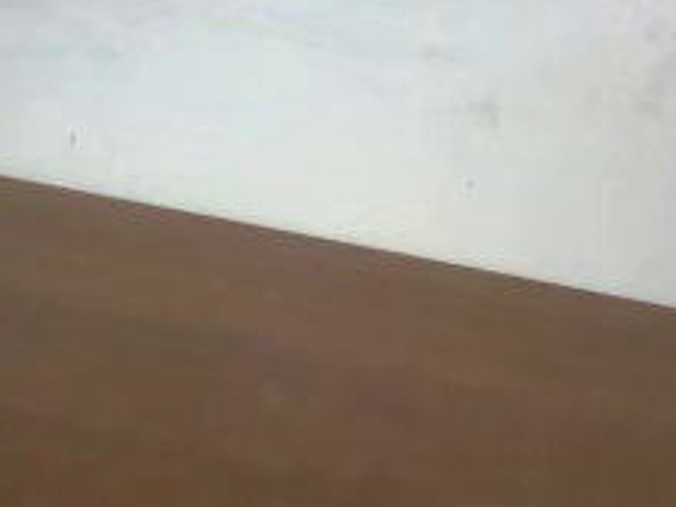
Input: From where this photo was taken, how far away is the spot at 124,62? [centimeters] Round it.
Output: Somewhere near 65 cm.
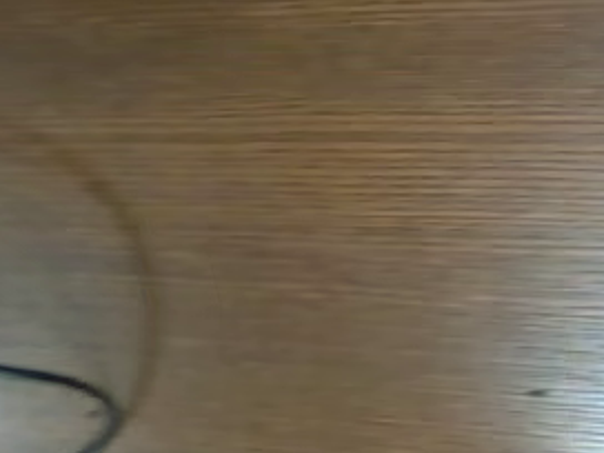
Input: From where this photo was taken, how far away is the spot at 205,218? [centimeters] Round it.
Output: Somewhere near 21 cm.
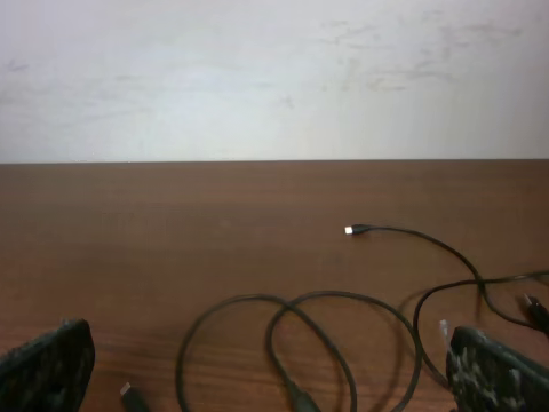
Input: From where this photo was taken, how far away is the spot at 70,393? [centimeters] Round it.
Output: Somewhere near 8 cm.
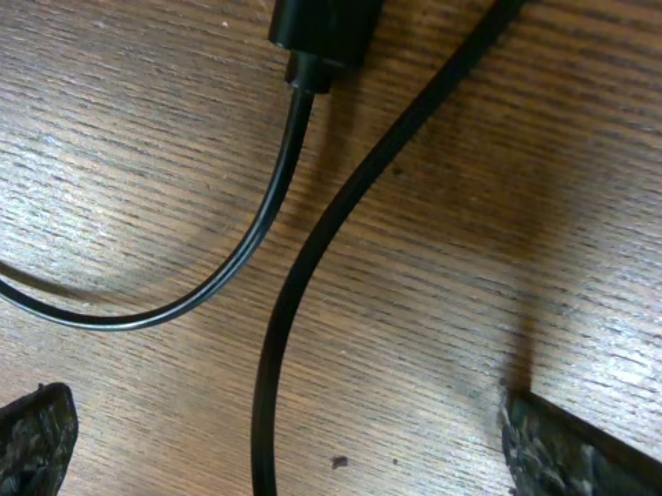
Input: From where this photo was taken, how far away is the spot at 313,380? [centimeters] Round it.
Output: Somewhere near 11 cm.
